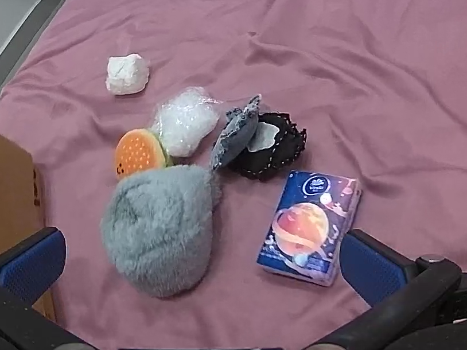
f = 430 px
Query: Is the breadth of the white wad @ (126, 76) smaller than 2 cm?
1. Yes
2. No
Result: 2
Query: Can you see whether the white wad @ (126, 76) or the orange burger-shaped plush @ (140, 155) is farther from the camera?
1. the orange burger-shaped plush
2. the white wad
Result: 2
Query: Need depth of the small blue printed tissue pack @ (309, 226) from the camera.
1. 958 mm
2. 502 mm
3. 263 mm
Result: 3
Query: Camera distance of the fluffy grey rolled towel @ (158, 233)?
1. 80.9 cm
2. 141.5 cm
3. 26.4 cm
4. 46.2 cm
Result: 3
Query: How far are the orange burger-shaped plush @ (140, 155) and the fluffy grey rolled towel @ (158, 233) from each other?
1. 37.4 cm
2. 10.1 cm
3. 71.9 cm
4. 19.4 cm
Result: 2
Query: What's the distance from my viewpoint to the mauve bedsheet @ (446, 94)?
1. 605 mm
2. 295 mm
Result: 2
